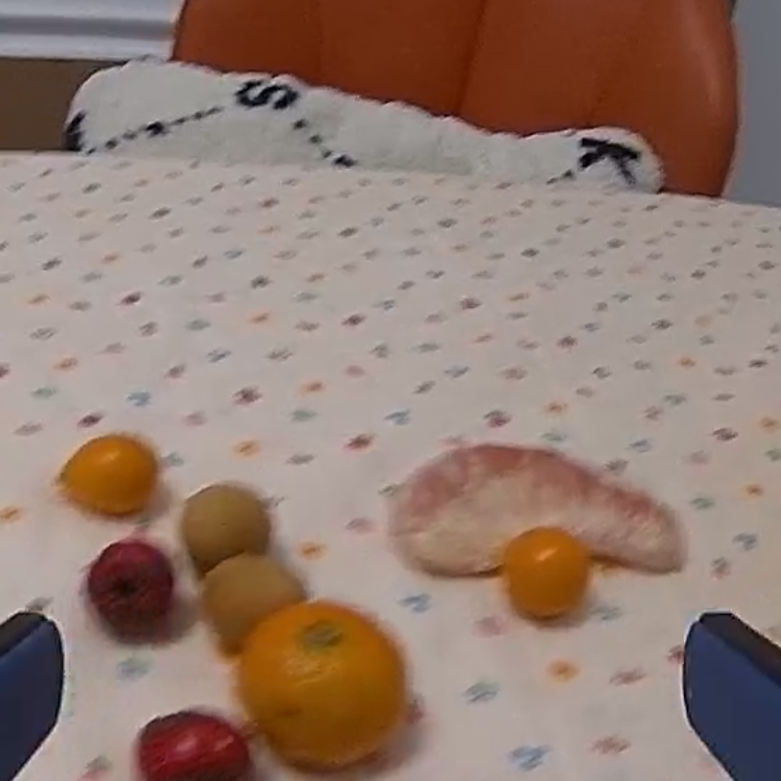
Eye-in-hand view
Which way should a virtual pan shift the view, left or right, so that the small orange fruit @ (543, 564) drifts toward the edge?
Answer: Left
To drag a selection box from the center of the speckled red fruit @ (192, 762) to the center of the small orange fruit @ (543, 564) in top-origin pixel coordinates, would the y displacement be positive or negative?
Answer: Negative
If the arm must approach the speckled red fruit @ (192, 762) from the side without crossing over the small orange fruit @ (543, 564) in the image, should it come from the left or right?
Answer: Left
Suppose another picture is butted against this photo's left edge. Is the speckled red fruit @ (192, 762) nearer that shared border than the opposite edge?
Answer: Yes
